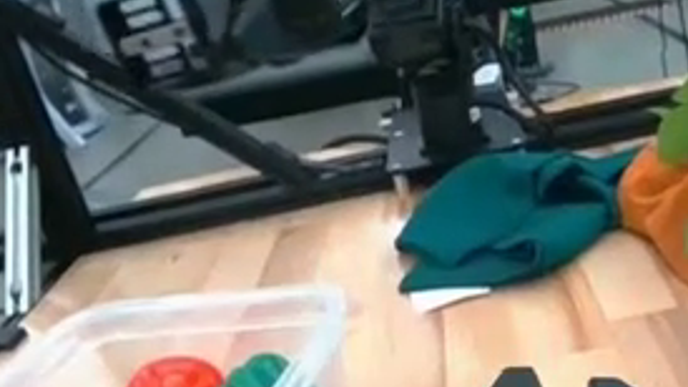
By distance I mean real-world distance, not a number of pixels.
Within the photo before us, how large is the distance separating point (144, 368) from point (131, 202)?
0.447 meters

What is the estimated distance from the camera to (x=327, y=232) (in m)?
0.688

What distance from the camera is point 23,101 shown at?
75.5 centimetres

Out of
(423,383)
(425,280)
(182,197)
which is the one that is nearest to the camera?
(423,383)

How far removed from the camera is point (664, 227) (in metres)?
0.477

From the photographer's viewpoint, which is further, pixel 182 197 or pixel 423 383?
pixel 182 197

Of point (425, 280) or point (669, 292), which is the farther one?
point (425, 280)

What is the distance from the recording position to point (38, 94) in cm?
76.2

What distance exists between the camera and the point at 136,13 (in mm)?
500

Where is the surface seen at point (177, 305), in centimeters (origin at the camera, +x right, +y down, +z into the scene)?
(-8.5, 6.0, 44.4)

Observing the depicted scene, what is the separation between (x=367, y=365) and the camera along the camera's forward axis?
0.467 meters

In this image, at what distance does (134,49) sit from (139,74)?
1.6 cm

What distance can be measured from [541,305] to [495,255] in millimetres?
69

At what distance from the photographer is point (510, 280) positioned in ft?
1.674

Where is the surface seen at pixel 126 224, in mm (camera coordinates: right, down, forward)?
(-195, 31, 792)

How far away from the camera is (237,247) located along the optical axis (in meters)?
0.705

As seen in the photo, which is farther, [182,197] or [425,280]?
[182,197]

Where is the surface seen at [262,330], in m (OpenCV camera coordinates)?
(-0.040, 0.071, 0.426)

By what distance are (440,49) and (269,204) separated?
0.209m

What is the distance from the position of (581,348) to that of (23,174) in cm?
52.3

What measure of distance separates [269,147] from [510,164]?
9.57 inches

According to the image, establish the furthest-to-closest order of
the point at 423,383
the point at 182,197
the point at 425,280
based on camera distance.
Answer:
the point at 182,197 > the point at 425,280 > the point at 423,383

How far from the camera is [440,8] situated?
26.95 inches
